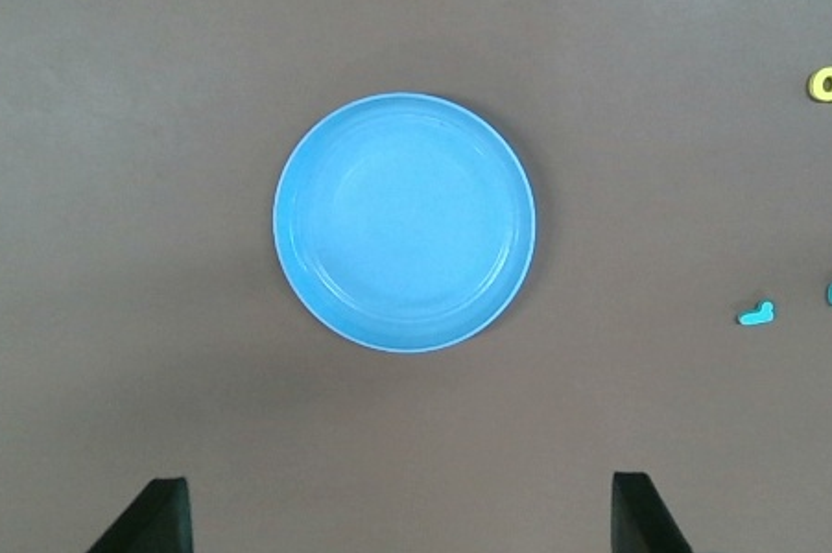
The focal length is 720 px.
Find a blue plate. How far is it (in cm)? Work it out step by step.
Pixel: (404, 205)
Edges: (273, 222), (534, 222)
Size in pixels = 534 − 273 = 261 px
Actual size ≈ 19.5 cm
Distance from the camera = focal length × actual size / size in pixels = 720 × 19.5 / 261 = 53.8 cm
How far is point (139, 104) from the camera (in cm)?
55.0
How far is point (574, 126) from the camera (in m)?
0.539
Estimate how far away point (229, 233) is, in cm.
56.6
